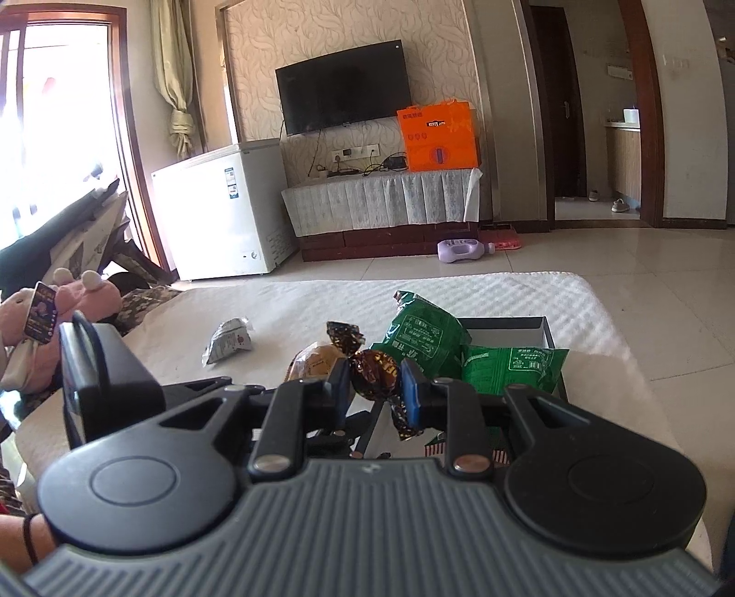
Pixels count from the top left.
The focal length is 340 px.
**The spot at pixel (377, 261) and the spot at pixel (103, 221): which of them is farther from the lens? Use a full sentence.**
Of the spot at pixel (377, 261) and the spot at pixel (103, 221), the one with the larger depth is the spot at pixel (377, 261).

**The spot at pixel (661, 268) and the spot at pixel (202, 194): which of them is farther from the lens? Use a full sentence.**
Of the spot at pixel (661, 268) and the spot at pixel (202, 194), the one with the larger depth is the spot at pixel (202, 194).

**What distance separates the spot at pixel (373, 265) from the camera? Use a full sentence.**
The distance between the lens and the spot at pixel (373, 265) is 2.04m.

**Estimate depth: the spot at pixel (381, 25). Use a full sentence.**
The spot at pixel (381, 25) has a depth from the camera of 1.83m.

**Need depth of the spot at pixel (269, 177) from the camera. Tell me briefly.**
The camera depth at the spot at pixel (269, 177) is 2.11m.

